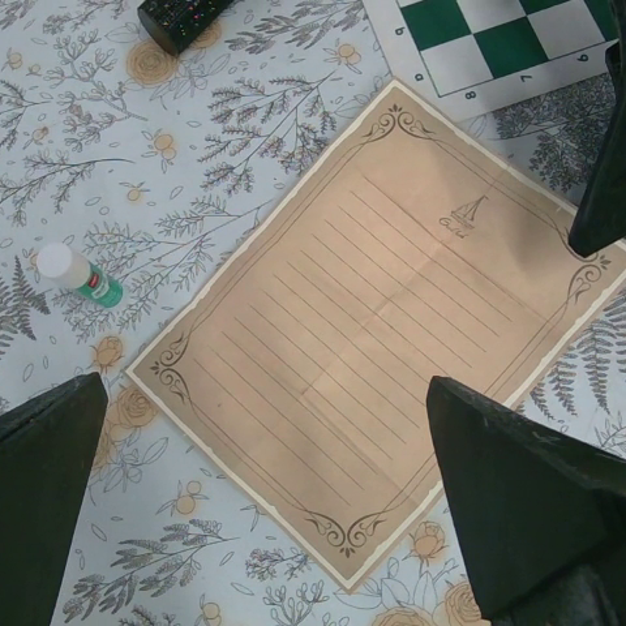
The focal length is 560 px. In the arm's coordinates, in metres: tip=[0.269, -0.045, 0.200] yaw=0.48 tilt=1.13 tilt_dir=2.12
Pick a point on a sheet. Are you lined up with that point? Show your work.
Sheet: pixel (406, 279)
Where the gripper would land, going straight down: (306, 429)
Error right in the picture ≈ 0.061 m
Error up in the picture ≈ 0.089 m
Picture right, in the arm's axes = (cos(yaw), sin(yaw)) = (cos(0.48), sin(0.48)) = (0.887, 0.462)
Picture up, in the arm's axes = (-sin(yaw), cos(yaw)) = (-0.462, 0.887)
Move = error right · picture right + error up · picture up = 0.061 · (0.887, 0.462) + 0.089 · (-0.462, 0.887) = (0.013, 0.107) m
New position = tip + move = (0.269, -0.045) + (0.013, 0.107) = (0.282, 0.062) m
Length of the move = √(0.013² + 0.107²) = 0.108 m
Lined up (within 0.02 m)? 0.108 ≥ 0.02, so no
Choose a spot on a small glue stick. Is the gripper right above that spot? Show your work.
Small glue stick: pixel (64, 266)
Where the gripper would land, going straight down: (306, 429)
Error right in the picture ≈ -0.117 m
Error up in the picture ≈ 0.077 m
Picture right, in the arm's axes = (cos(yaw), sin(yaw)) = (cos(0.48), sin(0.48)) = (0.887, 0.462)
Picture up, in the arm's axes = (-sin(yaw), cos(yaw)) = (-0.462, 0.887)
Move = error right · picture right + error up · picture up = -0.117 · (0.887, 0.462) + 0.077 · (-0.462, 0.887) = (-0.139, 0.014) m
New position = tip + move = (0.269, -0.045) + (-0.139, 0.014) = (0.130, -0.031) m
Length of the move = √((-0.139)² + 0.014²) = 0.140 m
Lined up (within 0.02 m)? 0.140 ≥ 0.02, so no
